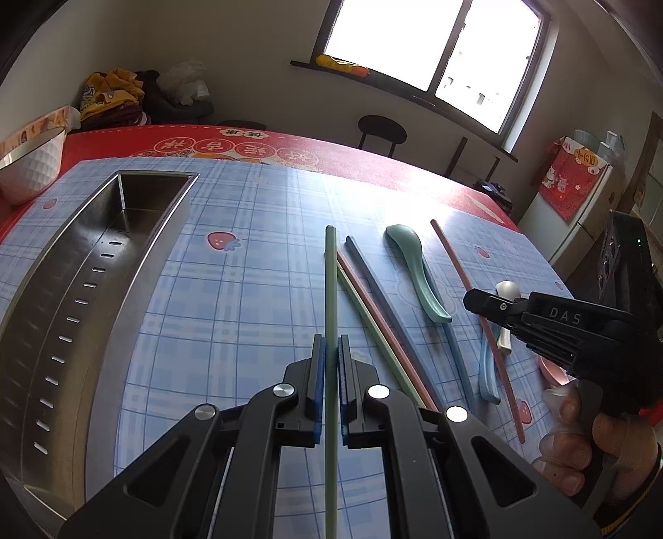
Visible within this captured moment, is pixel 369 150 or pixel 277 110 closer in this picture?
pixel 277 110

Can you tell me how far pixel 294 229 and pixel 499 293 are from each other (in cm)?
24.7

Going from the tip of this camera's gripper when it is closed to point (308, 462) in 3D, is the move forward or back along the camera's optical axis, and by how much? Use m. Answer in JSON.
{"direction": "back", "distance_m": 0.027}

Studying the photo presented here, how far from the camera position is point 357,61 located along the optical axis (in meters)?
0.96

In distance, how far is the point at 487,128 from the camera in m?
1.25

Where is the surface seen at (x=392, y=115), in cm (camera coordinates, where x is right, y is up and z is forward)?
(31.6, 80.6, 107.9)

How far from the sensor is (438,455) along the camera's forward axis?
2.31 inches

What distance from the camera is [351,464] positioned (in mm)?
107

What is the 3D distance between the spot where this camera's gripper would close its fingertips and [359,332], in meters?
0.05

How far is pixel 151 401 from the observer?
9.9 cm

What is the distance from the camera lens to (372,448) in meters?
0.12

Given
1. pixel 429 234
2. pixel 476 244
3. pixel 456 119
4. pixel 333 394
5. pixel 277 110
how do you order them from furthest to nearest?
pixel 456 119
pixel 277 110
pixel 476 244
pixel 429 234
pixel 333 394

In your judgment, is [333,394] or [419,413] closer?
[419,413]

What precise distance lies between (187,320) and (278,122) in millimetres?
1166

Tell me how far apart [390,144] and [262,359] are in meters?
1.29

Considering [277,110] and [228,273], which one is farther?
[277,110]

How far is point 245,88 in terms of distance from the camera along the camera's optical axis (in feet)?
2.87

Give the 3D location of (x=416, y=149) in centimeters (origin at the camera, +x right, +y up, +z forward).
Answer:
(47.7, 69.4, 122.6)

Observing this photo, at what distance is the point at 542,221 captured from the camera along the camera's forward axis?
1303 mm

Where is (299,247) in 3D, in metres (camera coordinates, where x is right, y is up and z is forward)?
(-0.026, 0.025, 0.222)

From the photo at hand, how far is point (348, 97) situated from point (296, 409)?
4.193 feet

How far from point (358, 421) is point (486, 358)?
166 mm

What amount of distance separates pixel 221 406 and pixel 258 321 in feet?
0.20

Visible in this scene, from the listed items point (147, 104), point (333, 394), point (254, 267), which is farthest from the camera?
point (147, 104)

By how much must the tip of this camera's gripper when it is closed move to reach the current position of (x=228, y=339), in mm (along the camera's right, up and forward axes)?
(-61, -3, 11)

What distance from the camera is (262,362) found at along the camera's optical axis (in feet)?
0.45

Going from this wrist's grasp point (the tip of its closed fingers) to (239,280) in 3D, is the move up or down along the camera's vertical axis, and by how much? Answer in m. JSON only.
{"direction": "up", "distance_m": 0.031}
